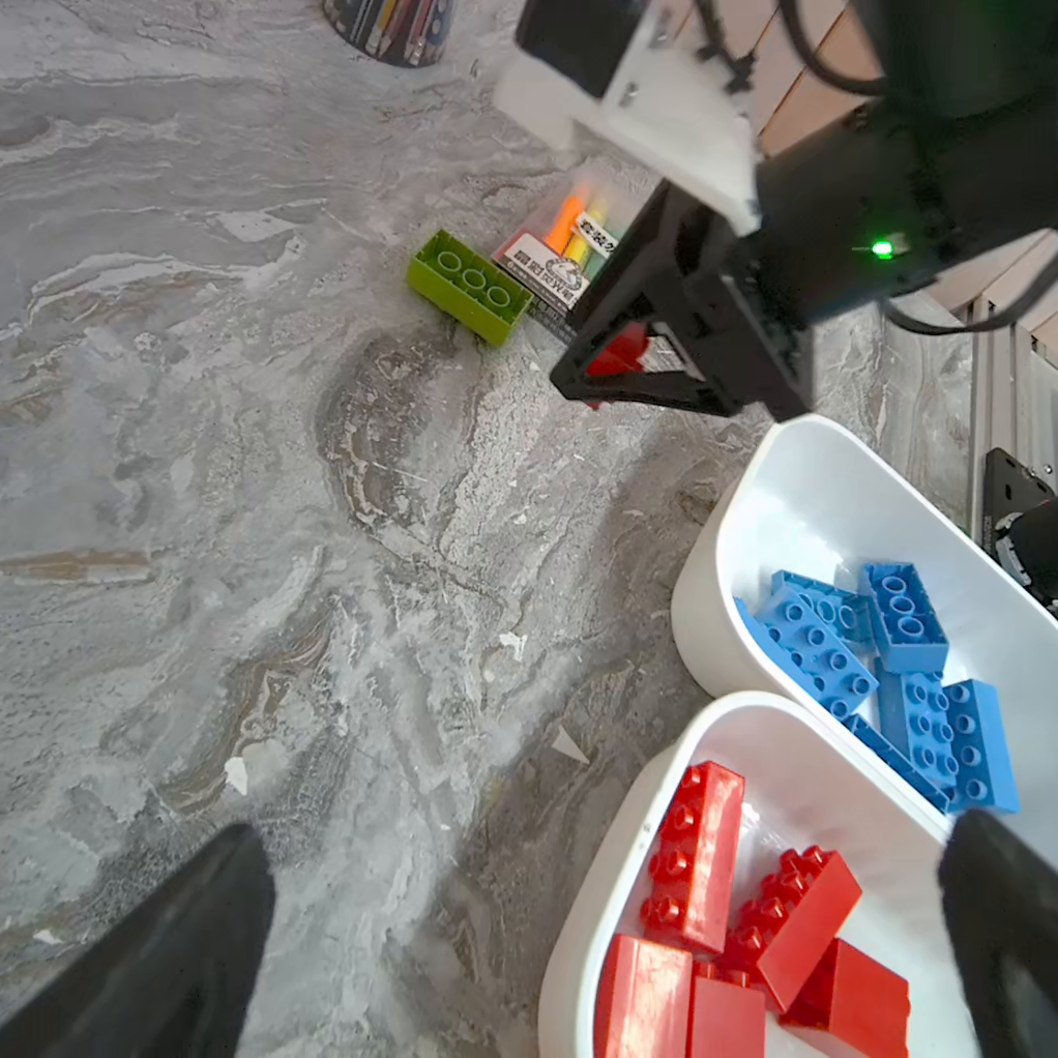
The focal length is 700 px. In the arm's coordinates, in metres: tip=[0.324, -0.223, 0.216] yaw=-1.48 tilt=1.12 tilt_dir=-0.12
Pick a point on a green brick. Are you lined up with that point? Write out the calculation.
Green brick: at (454, 274)
Going straight down, the gripper lands at: (368, 935)
Gap right in the picture ≈ -0.008 m (as if seen from straight overhead; perspective puts the point's pixel right of the landing spot)
Gap up in the picture ≈ 0.288 m
Picture right, in the arm's axes = (cos(yaw), sin(yaw)) = (cos(-1.48), sin(-1.48)) = (0.091, -0.996)
Picture up, in the arm's axes = (-sin(yaw), cos(yaw)) = (0.996, 0.091)
Move = gap right * picture right + gap up * picture up = -0.008 * (0.091, -0.996) + 0.288 * (0.996, 0.091) = (0.286, 0.034) m
Target = tip + move = (0.324, -0.223) + (0.286, 0.034) = (0.610, -0.189) m
Distance to move = sqrt(0.286^2 + 0.034^2) = 0.288 m
Lined up (within 0.02 m)? 0.288 >= 0.02, so no
